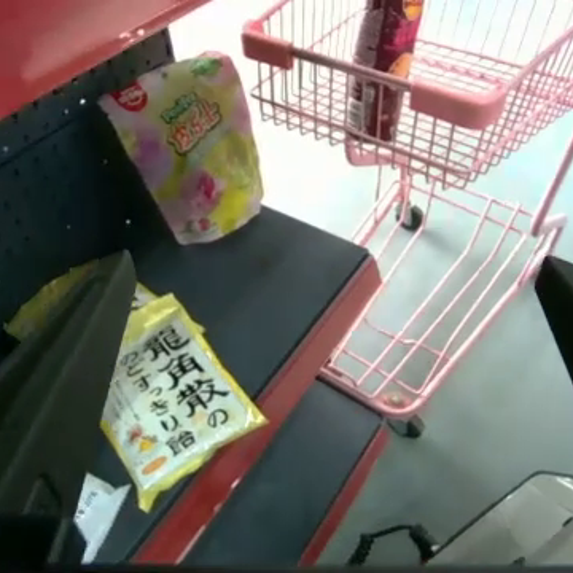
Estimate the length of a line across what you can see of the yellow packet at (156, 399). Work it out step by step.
Actual span ≈ 12.4 cm
Edge pixels: (107, 437), (215, 356)
Span in pixels = √((215 - 107)² + (437 - 356)²) = 135 px
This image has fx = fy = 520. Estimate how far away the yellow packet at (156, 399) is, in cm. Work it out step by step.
Depth = focal length · actual span / span in pixels = 520 · 12.4 / 135 = 47.8 cm
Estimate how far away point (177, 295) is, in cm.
60.9
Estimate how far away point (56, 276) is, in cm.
61.4
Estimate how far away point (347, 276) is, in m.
0.62
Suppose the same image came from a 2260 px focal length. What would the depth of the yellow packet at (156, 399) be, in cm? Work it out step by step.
Depth = focal length · actual span / span in pixels = 2260 · 12.4 / 135 = 207.6 cm
